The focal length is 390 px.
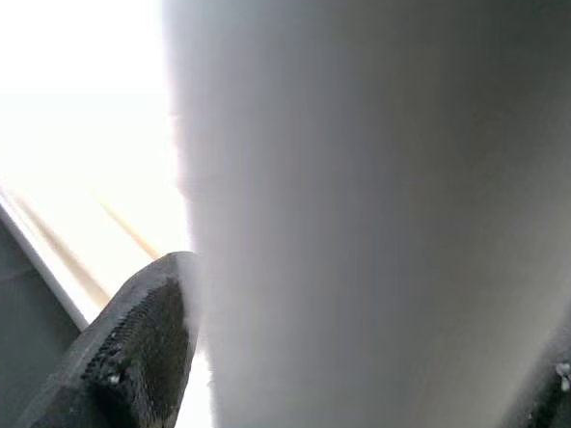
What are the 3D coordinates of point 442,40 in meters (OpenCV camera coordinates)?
(0.044, -0.049, 0.108)

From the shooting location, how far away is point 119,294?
7.8cm

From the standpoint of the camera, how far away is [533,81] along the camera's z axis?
106 millimetres

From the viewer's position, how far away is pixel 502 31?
0.104 metres

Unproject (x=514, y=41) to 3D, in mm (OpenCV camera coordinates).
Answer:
(61, -46, 103)

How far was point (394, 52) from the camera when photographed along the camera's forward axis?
0.110 metres

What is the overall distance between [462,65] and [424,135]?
0.82 inches

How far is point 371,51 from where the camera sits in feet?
0.370

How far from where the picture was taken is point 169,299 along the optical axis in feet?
0.262

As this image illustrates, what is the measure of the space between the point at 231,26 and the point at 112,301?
82mm

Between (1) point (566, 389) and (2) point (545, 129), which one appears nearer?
(1) point (566, 389)

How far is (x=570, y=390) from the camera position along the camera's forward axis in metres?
0.064

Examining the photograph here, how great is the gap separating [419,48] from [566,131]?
0.162ft

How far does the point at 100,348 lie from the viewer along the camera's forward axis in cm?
6.4

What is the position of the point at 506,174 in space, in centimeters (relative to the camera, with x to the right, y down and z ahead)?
(6.5, -1.2, 11.4)

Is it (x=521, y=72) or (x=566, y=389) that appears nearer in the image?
(x=566, y=389)

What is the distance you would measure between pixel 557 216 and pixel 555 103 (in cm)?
3.2

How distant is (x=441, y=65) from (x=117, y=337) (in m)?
0.103

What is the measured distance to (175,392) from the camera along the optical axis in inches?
2.86

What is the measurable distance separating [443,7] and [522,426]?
0.302 ft
